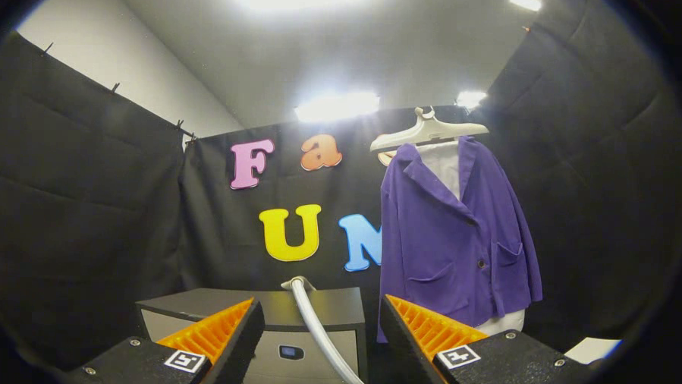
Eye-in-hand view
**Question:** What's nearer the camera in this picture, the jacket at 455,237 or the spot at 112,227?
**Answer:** The jacket at 455,237

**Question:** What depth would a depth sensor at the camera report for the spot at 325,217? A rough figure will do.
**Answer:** 118 centimeters

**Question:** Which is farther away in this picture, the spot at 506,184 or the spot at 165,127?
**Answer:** The spot at 165,127

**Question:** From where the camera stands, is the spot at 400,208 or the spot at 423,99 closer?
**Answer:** The spot at 400,208

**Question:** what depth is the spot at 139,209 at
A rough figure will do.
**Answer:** 87 centimeters

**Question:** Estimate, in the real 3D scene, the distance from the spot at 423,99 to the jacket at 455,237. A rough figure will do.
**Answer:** 305 centimeters

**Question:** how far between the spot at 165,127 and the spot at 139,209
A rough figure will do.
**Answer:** 59 centimeters

